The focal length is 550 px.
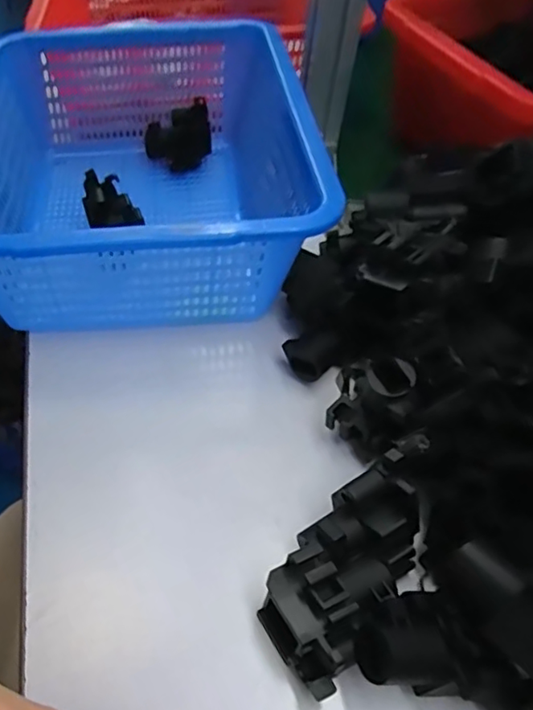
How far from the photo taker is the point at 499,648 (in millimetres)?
254

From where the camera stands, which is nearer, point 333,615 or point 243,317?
point 333,615

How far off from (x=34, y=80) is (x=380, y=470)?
0.58m

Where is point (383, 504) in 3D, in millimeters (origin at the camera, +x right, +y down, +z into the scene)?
(65, 89, 327)

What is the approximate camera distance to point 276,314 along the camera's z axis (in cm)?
49.4

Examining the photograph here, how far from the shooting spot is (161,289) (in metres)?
0.44

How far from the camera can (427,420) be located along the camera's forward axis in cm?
34.6

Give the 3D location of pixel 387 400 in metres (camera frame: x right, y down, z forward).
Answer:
(0.072, 0.032, 0.368)

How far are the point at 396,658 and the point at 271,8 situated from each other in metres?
1.01

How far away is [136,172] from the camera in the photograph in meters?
0.68

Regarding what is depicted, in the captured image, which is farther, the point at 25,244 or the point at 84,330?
the point at 84,330

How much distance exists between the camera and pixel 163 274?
421mm

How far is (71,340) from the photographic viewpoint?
0.46 meters

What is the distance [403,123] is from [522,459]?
23.31 inches

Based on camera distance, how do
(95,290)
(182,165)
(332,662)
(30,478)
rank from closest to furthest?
(332,662)
(30,478)
(95,290)
(182,165)

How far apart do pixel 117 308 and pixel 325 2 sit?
34.2cm

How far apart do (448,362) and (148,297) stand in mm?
223

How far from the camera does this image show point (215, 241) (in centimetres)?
38.6

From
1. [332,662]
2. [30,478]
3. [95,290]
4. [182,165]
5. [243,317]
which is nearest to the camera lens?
[332,662]

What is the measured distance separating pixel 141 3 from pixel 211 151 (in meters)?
0.36

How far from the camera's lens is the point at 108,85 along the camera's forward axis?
67.0 centimetres

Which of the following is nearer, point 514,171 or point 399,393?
point 399,393

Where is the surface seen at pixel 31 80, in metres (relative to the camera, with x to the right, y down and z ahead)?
(-0.265, -0.299, 0.630)
